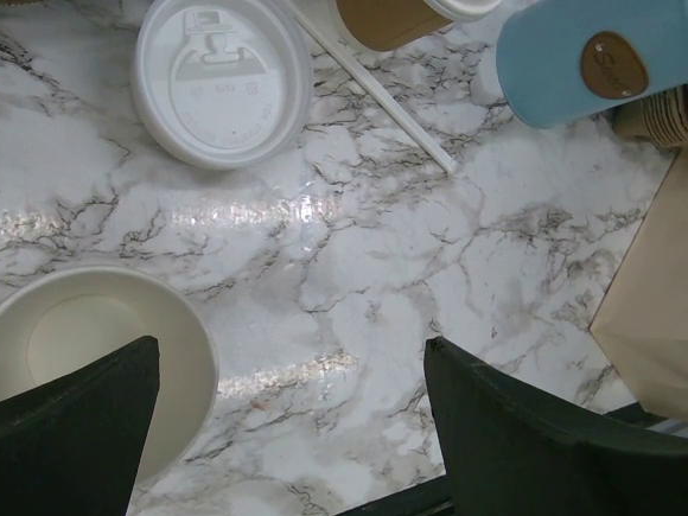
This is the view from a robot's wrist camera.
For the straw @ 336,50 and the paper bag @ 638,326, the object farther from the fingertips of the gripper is the paper bag.
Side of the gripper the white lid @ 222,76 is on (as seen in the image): left
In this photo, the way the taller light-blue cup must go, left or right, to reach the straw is left.
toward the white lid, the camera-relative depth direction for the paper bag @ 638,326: closer
